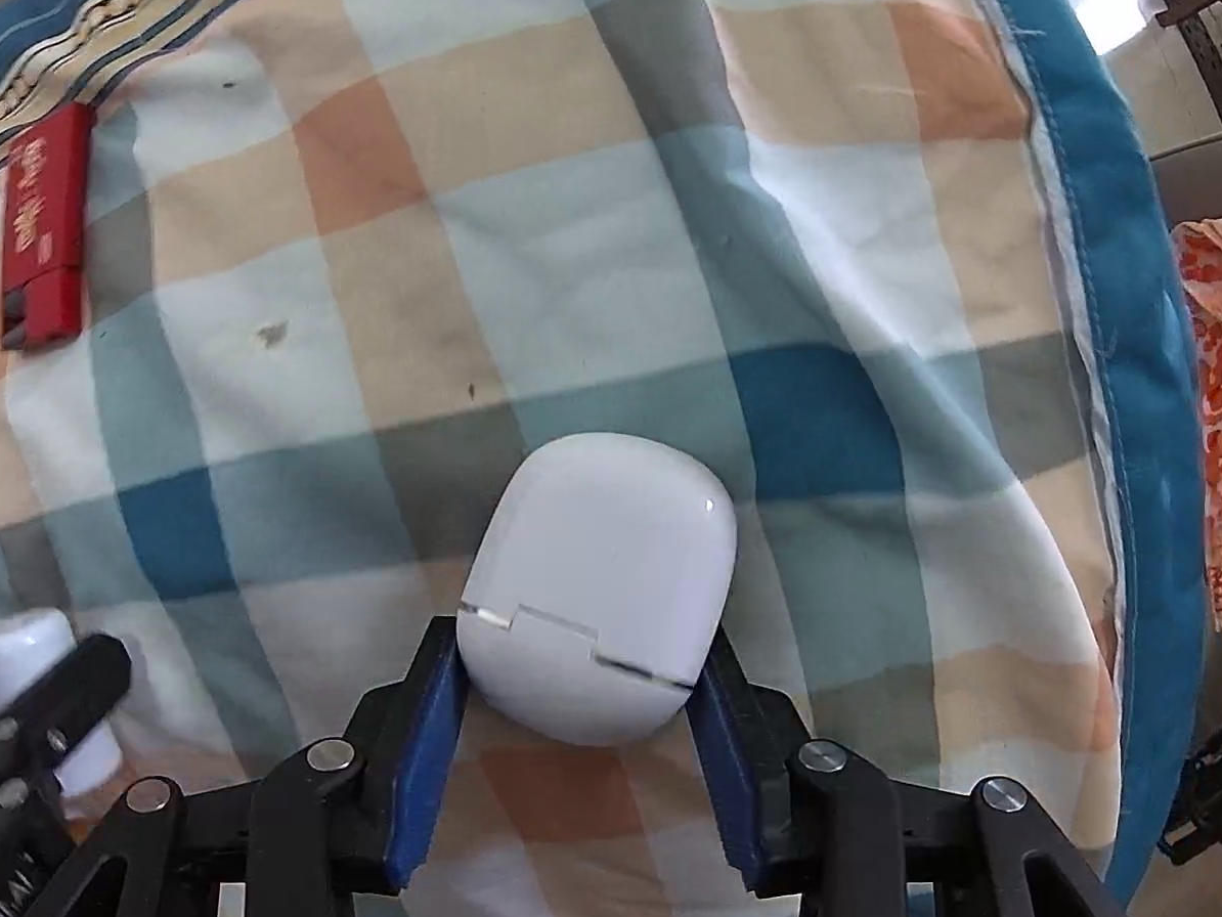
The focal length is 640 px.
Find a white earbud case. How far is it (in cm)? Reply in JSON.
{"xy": [600, 586], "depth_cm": 9.8}
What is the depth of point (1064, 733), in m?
0.110
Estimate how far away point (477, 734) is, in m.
0.129
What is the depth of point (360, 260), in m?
0.117
